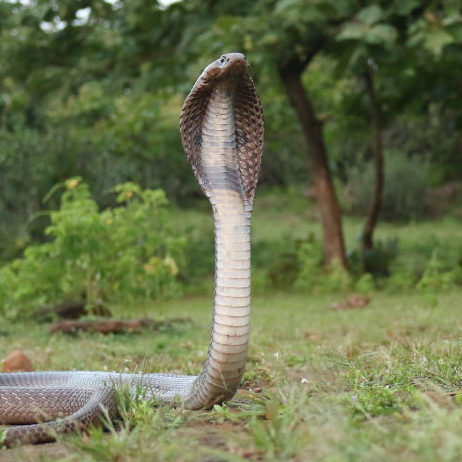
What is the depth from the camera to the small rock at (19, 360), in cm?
465.2
